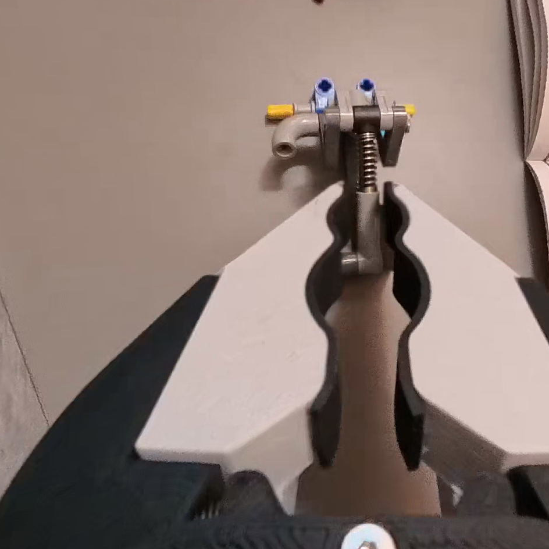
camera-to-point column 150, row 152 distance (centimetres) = 17.3
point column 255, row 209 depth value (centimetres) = 17.0
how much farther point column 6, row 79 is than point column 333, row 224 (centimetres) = 6.1
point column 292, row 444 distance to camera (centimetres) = 7.4
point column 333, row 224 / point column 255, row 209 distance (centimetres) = 5.9
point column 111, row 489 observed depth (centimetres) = 6.7
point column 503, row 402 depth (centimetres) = 6.6
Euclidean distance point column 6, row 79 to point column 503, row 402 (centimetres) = 18.6
